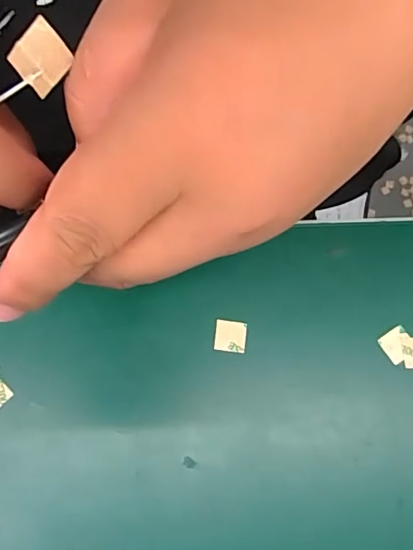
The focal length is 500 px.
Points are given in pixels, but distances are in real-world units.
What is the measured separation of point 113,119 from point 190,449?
16.8cm

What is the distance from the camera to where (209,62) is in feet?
0.369

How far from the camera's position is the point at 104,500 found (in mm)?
224

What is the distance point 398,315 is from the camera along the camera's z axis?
26.3cm

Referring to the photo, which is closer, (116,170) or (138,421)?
(116,170)

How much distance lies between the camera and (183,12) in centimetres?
12.0

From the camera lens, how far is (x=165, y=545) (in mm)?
221

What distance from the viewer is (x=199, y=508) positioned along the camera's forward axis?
8.93 inches

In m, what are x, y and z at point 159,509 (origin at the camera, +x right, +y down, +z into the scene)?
(-0.022, 0.111, 0.225)

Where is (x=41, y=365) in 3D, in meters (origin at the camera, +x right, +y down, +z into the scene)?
(-0.082, 0.045, 0.237)

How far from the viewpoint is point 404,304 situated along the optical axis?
266 mm

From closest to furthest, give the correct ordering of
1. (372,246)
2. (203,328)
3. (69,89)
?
1. (69,89)
2. (203,328)
3. (372,246)

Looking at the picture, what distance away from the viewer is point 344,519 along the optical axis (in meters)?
0.234

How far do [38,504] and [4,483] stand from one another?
18 millimetres

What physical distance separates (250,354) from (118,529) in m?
0.105

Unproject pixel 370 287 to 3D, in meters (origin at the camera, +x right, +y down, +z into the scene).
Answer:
(0.085, 0.008, 0.268)

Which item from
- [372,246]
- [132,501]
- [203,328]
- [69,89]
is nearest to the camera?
[69,89]

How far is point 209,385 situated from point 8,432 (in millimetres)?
100

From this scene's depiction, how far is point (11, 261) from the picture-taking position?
5.40 inches

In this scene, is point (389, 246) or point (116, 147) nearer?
point (116, 147)

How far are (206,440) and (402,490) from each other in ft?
0.318

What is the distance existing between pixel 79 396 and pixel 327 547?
138 mm

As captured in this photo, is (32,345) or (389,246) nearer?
(32,345)
